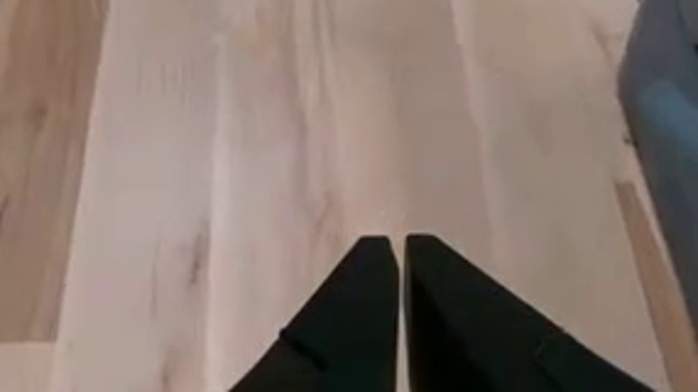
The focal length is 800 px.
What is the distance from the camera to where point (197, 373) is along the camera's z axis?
23.5cm

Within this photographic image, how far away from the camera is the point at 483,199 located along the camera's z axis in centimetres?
26.9

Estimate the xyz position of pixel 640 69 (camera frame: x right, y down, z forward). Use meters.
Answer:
(0.099, -0.043, 0.269)

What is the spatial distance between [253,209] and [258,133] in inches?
1.18

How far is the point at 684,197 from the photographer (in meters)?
0.24

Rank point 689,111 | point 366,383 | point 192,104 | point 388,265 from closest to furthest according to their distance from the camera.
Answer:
1. point 366,383
2. point 388,265
3. point 689,111
4. point 192,104

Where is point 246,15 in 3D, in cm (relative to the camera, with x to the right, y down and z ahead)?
(-4.0, -7.0, 30.5)

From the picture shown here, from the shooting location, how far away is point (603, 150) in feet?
0.92

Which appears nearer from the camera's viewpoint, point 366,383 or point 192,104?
point 366,383

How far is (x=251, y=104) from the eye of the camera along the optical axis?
0.931 feet

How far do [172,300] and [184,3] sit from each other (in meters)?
0.12

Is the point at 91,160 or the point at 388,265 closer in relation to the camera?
the point at 388,265

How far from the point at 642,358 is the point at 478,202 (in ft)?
0.23

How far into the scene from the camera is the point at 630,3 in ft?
1.04

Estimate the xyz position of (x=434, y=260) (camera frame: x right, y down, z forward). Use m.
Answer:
(0.010, 0.007, 0.094)

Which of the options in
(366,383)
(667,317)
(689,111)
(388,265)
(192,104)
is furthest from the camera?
(192,104)

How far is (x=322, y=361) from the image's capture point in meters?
0.07

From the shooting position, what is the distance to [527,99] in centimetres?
29.0

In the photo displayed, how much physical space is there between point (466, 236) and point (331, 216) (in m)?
0.04

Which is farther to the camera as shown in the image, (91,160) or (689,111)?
(91,160)

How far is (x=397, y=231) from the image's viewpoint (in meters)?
0.26

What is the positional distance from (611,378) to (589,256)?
20.0 cm

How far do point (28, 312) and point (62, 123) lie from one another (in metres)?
0.07
